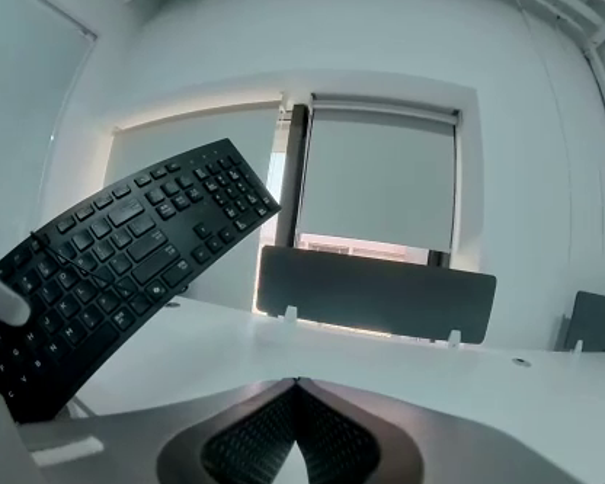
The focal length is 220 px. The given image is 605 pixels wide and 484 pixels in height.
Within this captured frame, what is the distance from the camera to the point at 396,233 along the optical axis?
35.36 inches

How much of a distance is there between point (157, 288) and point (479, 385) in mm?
616

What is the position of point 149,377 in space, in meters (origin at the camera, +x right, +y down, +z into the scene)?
(-0.276, 0.231, 0.297)

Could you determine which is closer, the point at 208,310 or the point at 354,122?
the point at 208,310

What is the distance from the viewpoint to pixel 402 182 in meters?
0.905

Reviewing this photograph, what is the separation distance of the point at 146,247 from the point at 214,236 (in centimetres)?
6.9

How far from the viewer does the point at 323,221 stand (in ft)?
3.150

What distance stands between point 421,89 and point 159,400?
1276 mm

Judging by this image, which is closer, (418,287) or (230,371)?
(230,371)

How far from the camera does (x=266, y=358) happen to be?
44.2 centimetres

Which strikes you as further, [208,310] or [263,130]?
[263,130]

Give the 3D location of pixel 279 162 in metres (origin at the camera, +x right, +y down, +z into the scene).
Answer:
(-0.110, -0.393, 1.059)

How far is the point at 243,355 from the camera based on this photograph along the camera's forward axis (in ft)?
1.442

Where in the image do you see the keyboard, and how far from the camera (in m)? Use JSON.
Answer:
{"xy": [106, 269], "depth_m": 0.150}

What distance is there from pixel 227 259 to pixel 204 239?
2.561ft

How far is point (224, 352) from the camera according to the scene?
0.439 metres

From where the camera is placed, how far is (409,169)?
90.3 centimetres

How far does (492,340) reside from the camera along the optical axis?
60.0 centimetres
